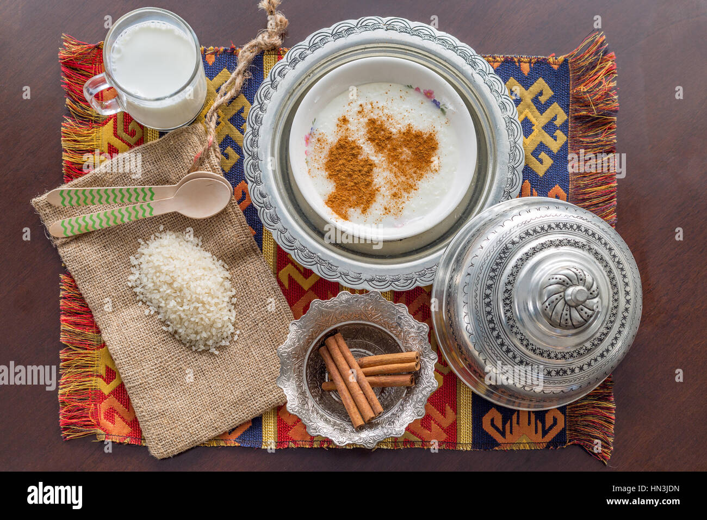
- I need to know: is the burlap sack over 130cm from the camera?
- no
- How far apart are the ornate silver lid @ (536, 303) and the wooden spoon @ (181, 203) in real space, point to point? Tell me briefly.
- Around 30.1cm, point to point.
- Camera-wise, the colorful woven placemat or pixel (522, 259), which is closer? Answer in a sentence.
- That would be pixel (522, 259).
- Say the depth of the silver footed bowl @ (287, 192). Answer in a sentence.
- I'd say 54.2cm.
